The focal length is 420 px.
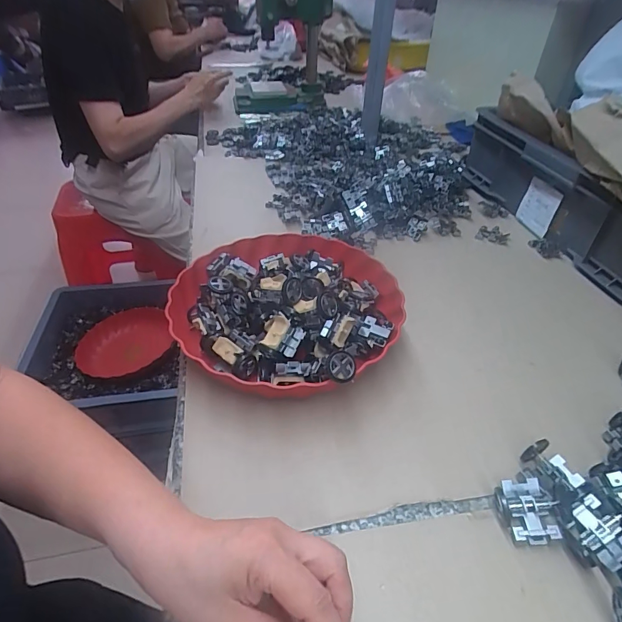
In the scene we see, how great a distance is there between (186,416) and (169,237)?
0.962m

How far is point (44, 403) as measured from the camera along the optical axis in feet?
1.055

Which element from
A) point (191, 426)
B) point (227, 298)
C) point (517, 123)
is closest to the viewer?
point (191, 426)

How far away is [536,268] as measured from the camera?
1.925 ft

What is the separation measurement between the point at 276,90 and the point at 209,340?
1.180 metres

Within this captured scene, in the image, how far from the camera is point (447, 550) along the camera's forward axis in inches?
12.07

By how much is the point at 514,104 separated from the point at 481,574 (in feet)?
2.056

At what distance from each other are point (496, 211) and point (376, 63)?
1.146 feet

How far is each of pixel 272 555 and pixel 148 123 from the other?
1.154 m

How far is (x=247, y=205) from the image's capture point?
102.5 cm

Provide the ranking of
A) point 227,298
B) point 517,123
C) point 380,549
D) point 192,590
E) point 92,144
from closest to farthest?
point 192,590, point 380,549, point 227,298, point 517,123, point 92,144

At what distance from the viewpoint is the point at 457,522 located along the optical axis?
322 mm

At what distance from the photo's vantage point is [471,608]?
27.9cm

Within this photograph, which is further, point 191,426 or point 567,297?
point 567,297

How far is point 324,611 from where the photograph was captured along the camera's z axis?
210mm

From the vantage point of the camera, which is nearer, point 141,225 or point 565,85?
point 565,85

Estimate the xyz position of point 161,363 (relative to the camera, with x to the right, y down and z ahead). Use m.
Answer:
(-0.372, 0.131, 1.040)

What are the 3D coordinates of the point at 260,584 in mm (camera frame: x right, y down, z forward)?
(-27, 143, 217)

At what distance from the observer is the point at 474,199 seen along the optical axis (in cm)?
72.7

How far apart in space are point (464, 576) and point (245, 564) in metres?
0.169

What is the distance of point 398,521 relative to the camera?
1.056 feet

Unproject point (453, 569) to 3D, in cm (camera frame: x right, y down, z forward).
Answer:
(10.2, 18.4, 29.7)

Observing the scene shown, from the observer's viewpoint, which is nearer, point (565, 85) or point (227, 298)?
point (227, 298)
